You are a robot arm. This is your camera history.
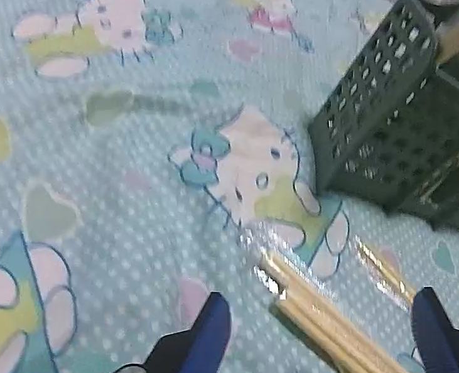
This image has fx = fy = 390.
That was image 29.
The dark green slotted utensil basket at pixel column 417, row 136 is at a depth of 203 mm.
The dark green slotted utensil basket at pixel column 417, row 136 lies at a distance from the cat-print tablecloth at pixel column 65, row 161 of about 191 mm.
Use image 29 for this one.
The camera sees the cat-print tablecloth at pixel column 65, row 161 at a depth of 182 mm.
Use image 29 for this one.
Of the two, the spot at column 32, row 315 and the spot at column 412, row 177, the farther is the spot at column 412, row 177.
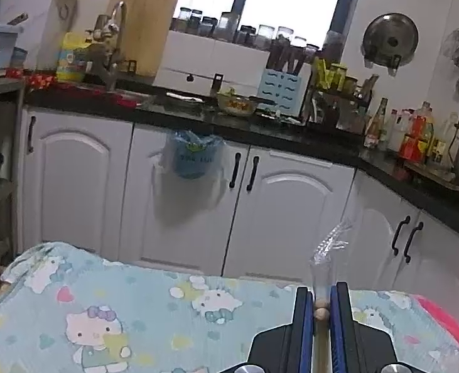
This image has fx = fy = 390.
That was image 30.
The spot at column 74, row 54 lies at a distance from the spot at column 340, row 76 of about 1254 mm.
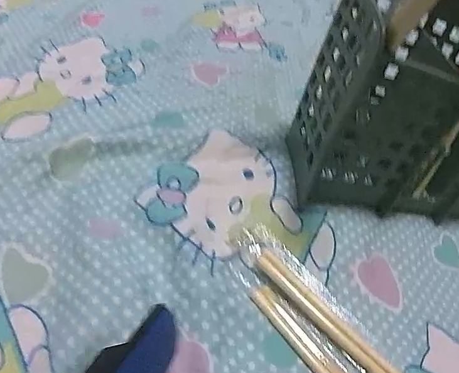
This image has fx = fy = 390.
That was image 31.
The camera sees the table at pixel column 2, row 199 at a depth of 185 mm.
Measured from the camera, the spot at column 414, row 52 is 215 mm away.
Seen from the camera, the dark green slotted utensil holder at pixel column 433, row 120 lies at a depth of 183 mm.
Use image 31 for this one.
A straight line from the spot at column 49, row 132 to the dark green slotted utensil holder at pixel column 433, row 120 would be 224 mm long.
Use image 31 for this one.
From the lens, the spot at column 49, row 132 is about 223 mm away.
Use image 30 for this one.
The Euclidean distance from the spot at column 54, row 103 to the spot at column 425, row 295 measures 1310 mm.
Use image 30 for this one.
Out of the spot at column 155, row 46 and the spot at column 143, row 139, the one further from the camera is the spot at column 155, row 46.
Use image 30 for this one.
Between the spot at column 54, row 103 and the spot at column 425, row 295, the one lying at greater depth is the spot at column 54, row 103.
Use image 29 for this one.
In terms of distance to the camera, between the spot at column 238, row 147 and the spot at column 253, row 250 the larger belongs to the spot at column 238, row 147.
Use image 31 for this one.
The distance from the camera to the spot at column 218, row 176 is 228 mm.
